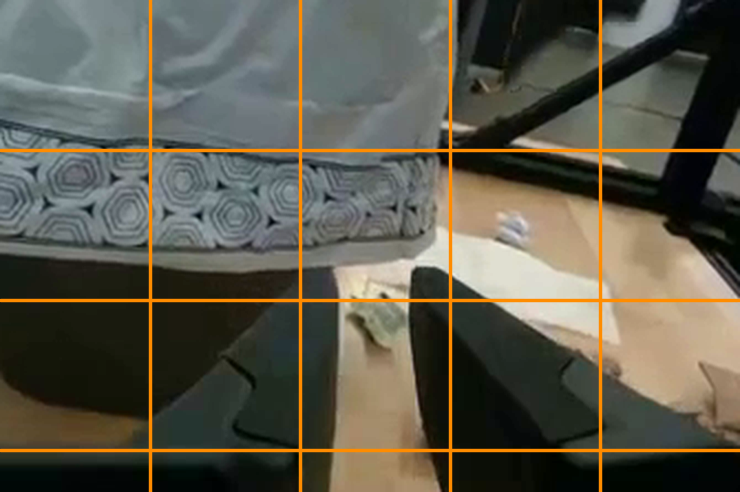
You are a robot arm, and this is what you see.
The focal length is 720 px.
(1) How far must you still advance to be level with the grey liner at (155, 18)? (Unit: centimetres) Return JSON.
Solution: {"estimate_cm": 13.9}
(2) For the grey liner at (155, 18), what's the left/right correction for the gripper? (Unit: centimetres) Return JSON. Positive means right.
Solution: {"right_cm": -6.2}
